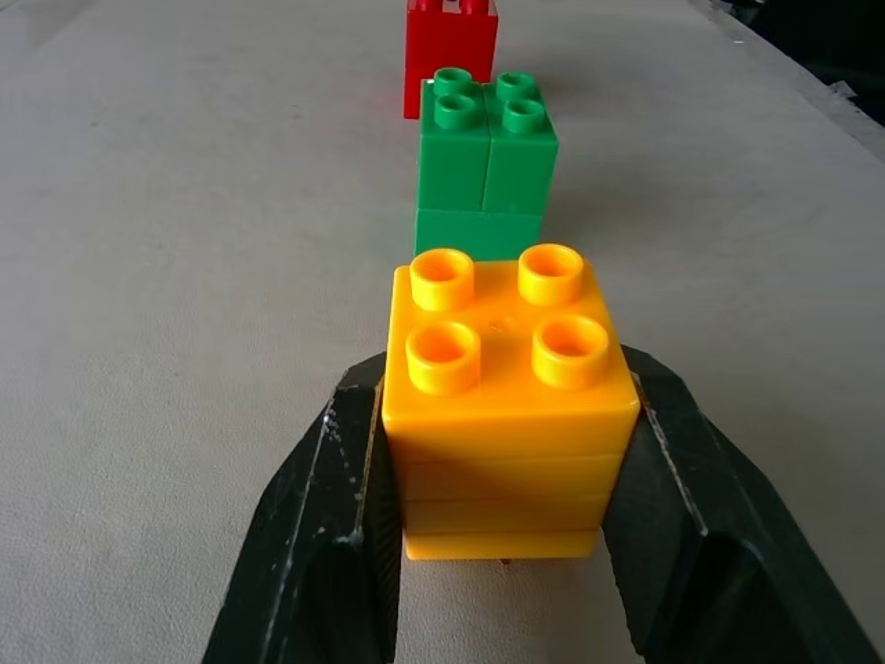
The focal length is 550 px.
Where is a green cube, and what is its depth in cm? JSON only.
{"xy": [523, 148], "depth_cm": 12.2}
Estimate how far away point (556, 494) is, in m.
0.078
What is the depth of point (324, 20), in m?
0.262
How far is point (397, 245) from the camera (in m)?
0.147
